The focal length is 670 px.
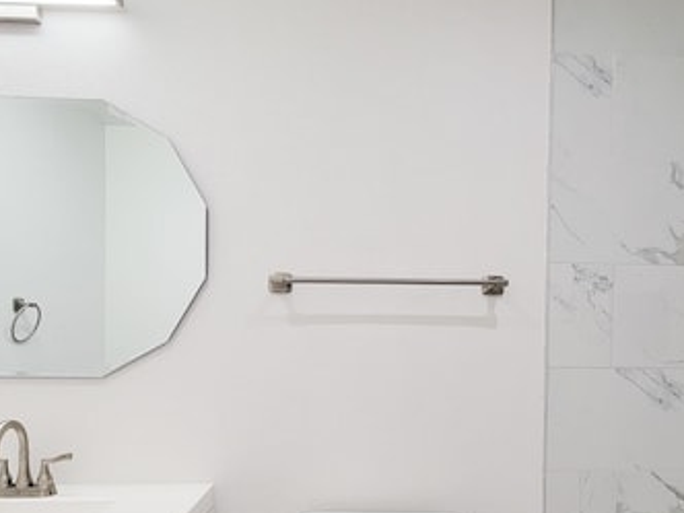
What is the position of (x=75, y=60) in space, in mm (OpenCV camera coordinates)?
(-689, -497, 1860)

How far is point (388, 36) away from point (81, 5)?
781 millimetres

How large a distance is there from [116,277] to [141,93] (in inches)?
19.2

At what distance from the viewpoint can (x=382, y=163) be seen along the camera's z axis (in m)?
1.84

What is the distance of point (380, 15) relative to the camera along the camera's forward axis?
1.89m

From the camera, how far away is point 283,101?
185 cm

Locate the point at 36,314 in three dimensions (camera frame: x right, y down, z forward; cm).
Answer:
(-79, 16, 176)

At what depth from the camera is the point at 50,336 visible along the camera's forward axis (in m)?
1.75

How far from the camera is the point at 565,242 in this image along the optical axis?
182 centimetres

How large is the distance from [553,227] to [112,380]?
4.10 feet

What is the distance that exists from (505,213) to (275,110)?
0.68 meters

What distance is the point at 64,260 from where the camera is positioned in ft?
5.84

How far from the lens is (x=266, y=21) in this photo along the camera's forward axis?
188 centimetres

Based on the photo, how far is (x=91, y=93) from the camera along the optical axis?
72.9 inches

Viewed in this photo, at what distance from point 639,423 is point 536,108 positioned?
0.91 meters

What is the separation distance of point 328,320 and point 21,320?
2.59 ft

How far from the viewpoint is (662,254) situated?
5.99 ft

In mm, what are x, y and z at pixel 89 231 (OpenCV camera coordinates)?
(-652, -55, 1793)
